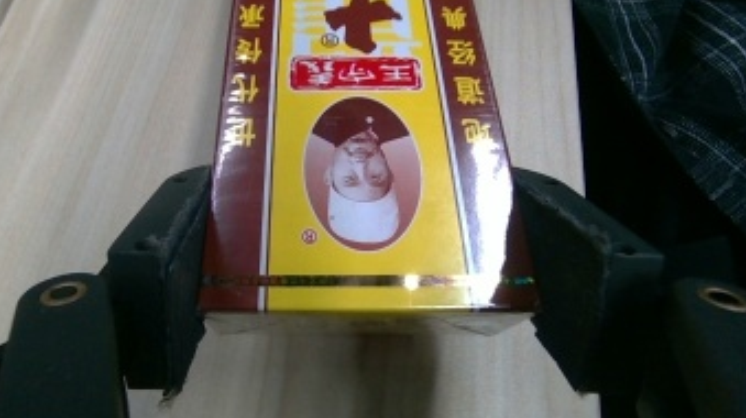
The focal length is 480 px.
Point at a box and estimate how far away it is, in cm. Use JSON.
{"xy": [364, 227], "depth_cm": 7.9}
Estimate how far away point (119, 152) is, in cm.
14.6
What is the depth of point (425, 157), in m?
0.09
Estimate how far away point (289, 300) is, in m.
0.07
